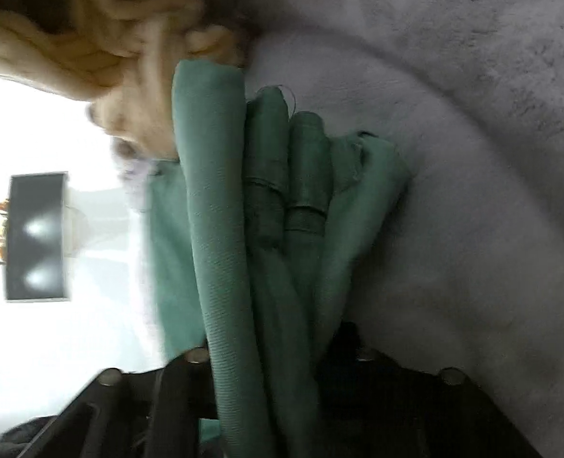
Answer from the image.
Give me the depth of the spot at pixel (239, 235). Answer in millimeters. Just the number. 80
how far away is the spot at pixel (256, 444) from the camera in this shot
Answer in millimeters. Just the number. 62
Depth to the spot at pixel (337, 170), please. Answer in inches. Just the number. 4
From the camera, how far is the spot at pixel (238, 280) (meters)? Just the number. 0.08
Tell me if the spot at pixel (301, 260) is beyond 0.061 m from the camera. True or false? True
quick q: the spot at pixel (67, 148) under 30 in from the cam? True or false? False
